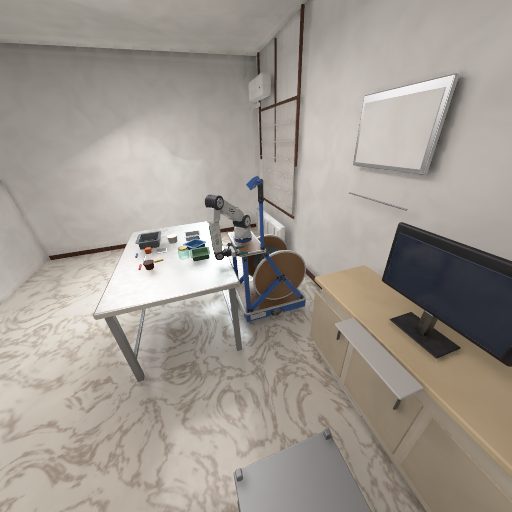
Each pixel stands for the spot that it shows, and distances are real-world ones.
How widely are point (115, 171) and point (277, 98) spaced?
8.904 feet

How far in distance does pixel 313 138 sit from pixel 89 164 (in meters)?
3.325

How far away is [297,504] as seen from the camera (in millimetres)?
736

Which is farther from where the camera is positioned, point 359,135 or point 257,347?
point 257,347

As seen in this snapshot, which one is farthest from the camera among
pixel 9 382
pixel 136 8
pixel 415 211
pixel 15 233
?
pixel 15 233

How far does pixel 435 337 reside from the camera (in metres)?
1.077

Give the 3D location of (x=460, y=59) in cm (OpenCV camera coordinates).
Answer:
(102.4, -98.4, 107.1)

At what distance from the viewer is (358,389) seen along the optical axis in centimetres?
140.8

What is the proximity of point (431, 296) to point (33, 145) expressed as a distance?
15.573ft

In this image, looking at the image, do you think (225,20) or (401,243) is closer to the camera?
(401,243)

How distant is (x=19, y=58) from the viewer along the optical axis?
102.92 inches

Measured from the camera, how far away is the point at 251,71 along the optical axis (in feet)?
11.144

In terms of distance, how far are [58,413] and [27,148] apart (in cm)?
348.7

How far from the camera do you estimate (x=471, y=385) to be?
0.884 metres

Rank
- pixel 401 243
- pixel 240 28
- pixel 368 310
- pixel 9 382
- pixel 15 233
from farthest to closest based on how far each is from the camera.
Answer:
pixel 15 233 → pixel 240 28 → pixel 9 382 → pixel 368 310 → pixel 401 243

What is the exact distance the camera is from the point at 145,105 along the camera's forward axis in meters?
3.178

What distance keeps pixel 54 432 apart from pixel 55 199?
332.1 centimetres

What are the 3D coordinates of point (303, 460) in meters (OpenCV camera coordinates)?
(0.185, 0.798, 0.835)

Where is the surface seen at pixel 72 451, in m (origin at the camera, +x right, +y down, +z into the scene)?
(-1.167, 1.243, 1.360)

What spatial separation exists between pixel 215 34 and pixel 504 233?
343.8 cm

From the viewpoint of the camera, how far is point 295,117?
2492 mm

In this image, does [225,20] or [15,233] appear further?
[15,233]

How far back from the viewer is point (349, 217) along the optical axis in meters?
2.032
